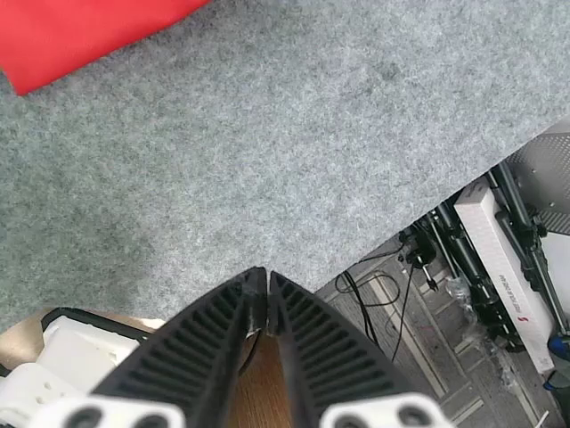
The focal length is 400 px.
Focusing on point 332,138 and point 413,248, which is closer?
point 332,138

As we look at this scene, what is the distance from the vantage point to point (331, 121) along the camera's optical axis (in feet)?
0.86

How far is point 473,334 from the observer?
1.20m

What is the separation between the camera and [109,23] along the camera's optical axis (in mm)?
206

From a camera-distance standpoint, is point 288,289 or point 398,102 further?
point 398,102

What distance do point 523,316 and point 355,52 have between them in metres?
1.01

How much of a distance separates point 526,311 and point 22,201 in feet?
3.62

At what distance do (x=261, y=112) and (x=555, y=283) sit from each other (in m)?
1.01

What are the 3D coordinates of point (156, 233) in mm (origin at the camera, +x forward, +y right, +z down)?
(250, -78, 14)

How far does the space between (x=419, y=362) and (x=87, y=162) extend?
3.841 feet

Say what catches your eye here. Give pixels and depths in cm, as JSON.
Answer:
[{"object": "red shirt", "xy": [81, 31], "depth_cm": 20.4}]

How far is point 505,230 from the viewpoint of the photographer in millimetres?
938

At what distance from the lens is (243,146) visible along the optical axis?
0.830 feet

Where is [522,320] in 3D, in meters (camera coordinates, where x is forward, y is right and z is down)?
(1.032, 0.613, 0.279)

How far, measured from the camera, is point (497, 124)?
0.961ft

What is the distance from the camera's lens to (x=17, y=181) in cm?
22.7

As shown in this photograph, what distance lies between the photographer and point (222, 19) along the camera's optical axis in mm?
236

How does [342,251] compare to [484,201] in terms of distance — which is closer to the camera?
[342,251]
